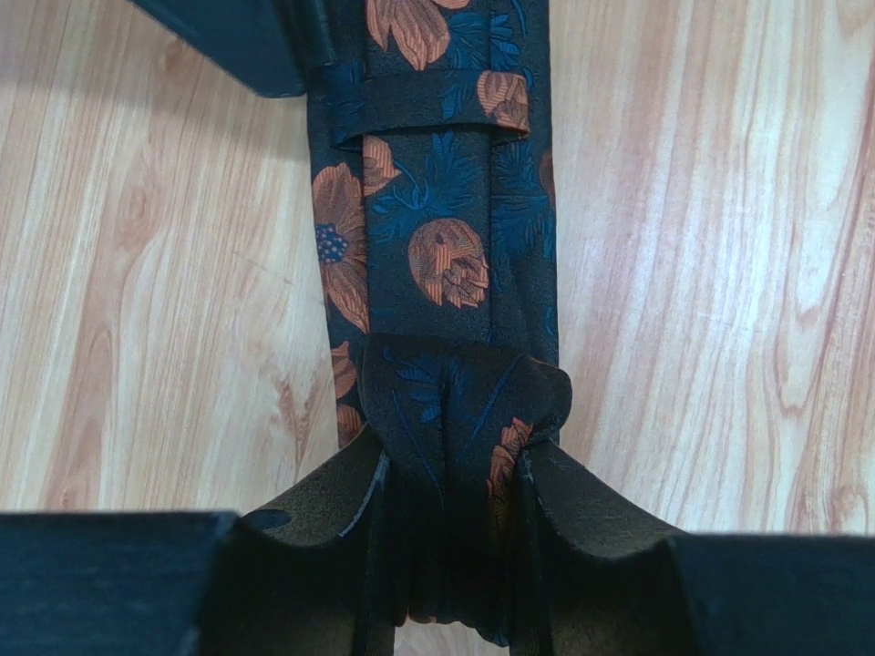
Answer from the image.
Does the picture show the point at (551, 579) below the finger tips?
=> yes
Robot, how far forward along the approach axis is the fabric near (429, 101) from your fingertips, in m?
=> 0.055m
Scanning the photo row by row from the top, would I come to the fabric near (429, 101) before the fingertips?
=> yes
